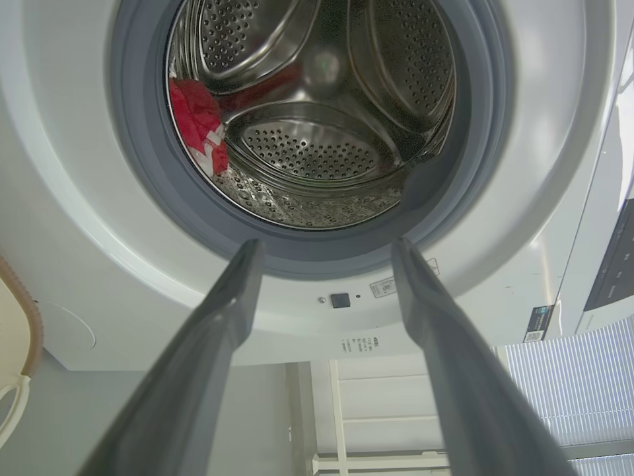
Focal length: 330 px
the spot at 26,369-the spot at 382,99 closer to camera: the spot at 26,369
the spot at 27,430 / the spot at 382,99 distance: 78.5cm
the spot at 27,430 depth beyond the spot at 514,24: 24.6cm
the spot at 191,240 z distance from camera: 36.6cm
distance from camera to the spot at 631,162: 26.1cm
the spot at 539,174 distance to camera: 28.6cm
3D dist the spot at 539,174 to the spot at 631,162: 7.5cm
